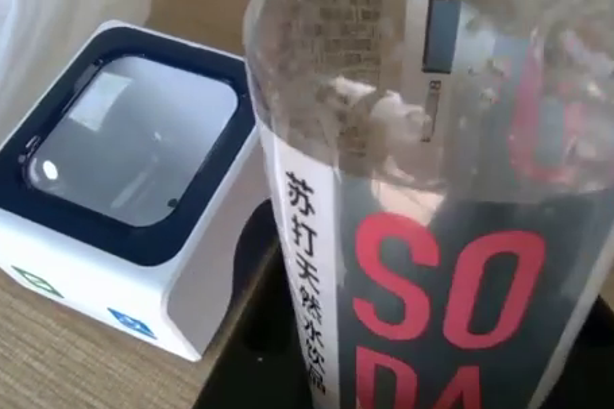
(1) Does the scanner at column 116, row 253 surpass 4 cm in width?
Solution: yes
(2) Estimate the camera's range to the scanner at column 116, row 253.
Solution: about 14.1 cm
